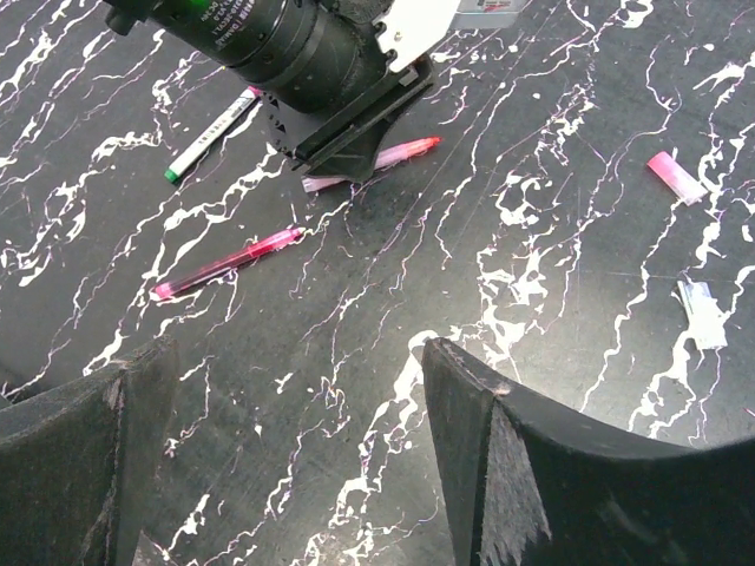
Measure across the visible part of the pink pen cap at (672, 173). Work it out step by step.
True span ≈ 4.0 cm
Edge pixels: (654, 155), (698, 199)
Span in the image = √((698 − 654)² + (199 − 155)²) = 62 px
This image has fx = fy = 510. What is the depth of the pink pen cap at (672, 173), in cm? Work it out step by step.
Distance = focal length × true span ÷ span in the image = 510 × 4.0 ÷ 62 = 32.9 cm
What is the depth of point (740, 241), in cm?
32.1
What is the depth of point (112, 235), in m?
0.41
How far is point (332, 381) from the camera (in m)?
0.34
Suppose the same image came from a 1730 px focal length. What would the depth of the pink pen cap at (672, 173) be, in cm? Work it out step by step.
Distance = focal length × true span ÷ span in the image = 1730 × 4.0 ÷ 62 = 111.6 cm
